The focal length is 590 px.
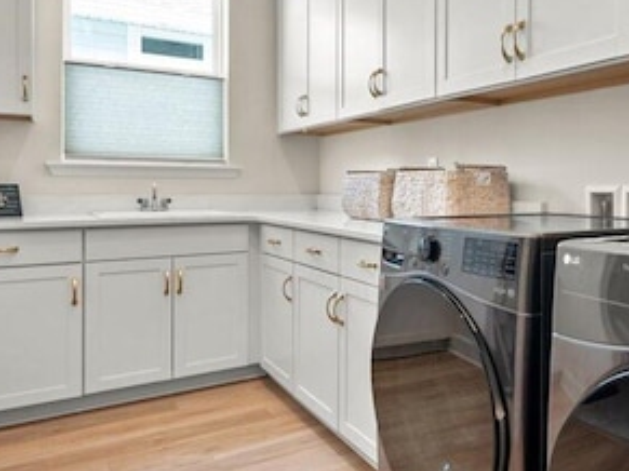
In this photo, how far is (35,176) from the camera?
339cm

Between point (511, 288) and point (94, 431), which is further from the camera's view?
point (94, 431)

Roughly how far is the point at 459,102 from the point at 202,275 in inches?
61.2

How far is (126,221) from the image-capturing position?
2.93m

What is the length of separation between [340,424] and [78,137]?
2186 millimetres

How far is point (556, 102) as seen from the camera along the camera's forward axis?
6.46ft

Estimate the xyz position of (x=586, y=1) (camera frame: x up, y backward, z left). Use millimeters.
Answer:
(638, -1452, -736)

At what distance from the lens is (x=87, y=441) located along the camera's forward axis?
267 centimetres

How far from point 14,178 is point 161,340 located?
3.73 feet

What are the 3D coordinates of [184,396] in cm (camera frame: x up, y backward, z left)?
(-76, -312, 58)

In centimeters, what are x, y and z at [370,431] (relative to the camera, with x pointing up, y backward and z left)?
(-65, -206, -21)

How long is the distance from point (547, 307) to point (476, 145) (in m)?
1.46

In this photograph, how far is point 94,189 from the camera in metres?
3.50

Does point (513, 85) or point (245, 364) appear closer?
point (513, 85)

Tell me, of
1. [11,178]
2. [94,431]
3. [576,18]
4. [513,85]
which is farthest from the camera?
[11,178]

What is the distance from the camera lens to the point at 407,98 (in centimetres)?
232

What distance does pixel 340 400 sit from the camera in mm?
2260

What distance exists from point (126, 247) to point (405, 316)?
1.81 meters

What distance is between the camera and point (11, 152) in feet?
10.9

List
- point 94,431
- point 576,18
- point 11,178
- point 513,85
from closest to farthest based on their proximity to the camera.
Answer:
point 576,18 < point 513,85 < point 94,431 < point 11,178

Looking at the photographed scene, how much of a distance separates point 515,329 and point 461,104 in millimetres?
1442

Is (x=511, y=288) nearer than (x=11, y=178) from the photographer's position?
Yes

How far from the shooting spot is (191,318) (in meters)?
3.09
